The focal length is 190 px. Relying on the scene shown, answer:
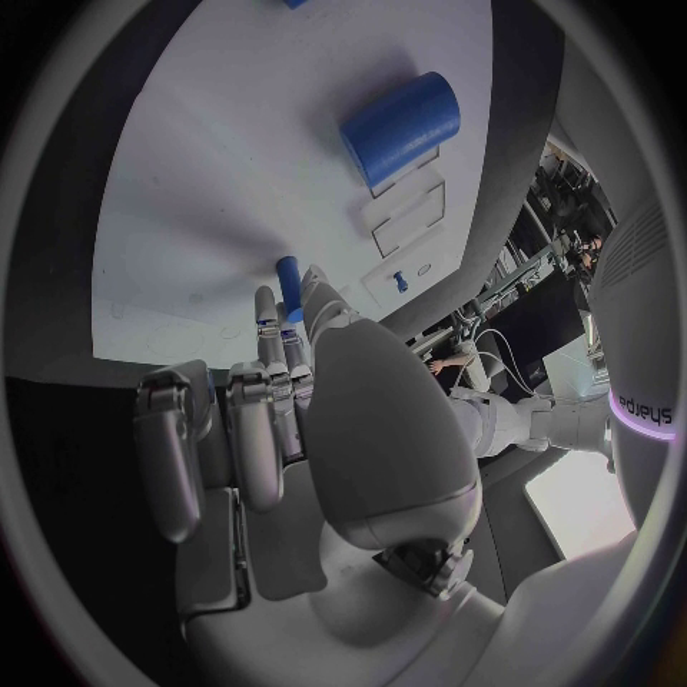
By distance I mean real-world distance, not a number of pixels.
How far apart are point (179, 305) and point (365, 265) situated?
7.06 inches

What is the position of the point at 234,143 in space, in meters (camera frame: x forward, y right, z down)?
(0.066, -0.051, -0.077)

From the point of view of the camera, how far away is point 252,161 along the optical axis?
0.253 feet

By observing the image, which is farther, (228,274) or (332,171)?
(228,274)

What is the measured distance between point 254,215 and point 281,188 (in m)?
0.02

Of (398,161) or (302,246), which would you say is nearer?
(398,161)

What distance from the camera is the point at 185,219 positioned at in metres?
0.08

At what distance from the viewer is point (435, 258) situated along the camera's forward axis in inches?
9.53

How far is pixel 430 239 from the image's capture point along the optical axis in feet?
0.65

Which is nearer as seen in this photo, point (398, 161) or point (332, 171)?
point (398, 161)

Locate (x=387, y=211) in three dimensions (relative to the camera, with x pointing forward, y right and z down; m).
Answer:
(0.126, 0.036, -0.078)

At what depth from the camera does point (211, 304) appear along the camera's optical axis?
0.449ft

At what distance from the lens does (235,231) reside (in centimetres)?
10.1

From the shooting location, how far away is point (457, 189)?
0.14 metres

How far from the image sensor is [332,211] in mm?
128

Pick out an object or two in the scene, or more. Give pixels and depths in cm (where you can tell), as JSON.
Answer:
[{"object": "small blue peg", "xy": [289, 274], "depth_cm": 12.9}, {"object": "cylinder", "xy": [400, 130]}]

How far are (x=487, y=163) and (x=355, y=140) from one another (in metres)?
0.17

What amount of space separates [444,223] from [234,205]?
0.684 feet
